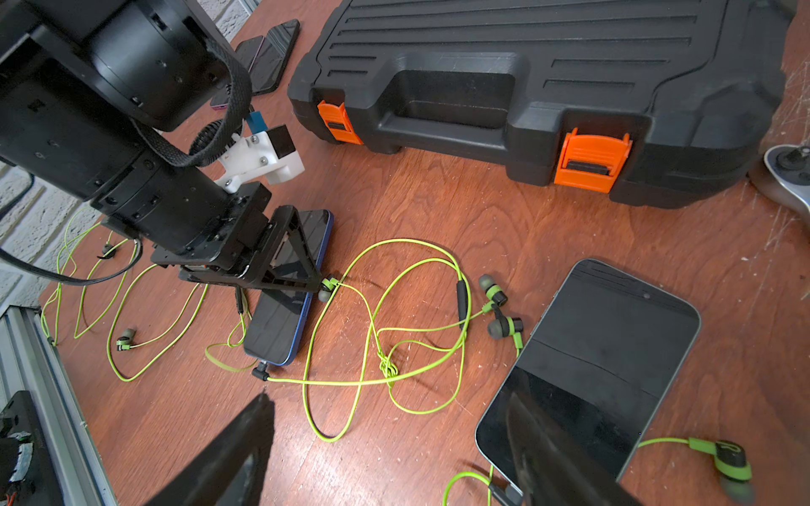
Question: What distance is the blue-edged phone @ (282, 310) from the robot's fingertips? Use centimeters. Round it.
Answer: The gap is 20 centimeters.

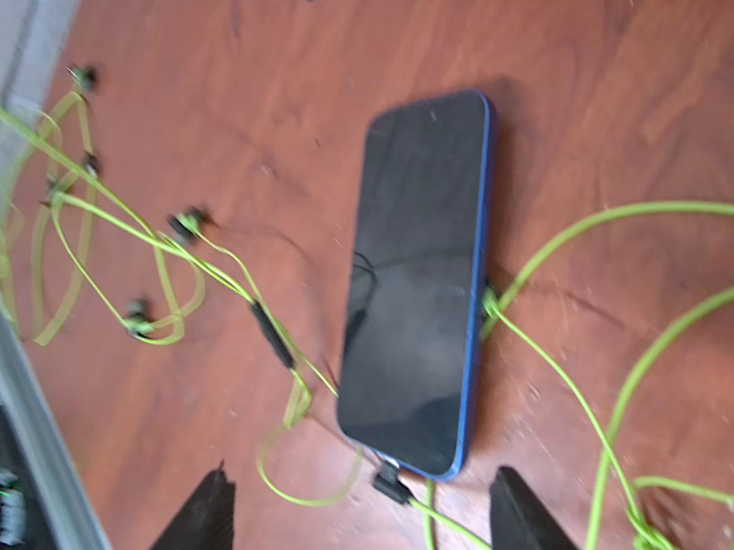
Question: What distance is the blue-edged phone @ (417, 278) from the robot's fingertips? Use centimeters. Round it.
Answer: The gap is 11 centimeters.

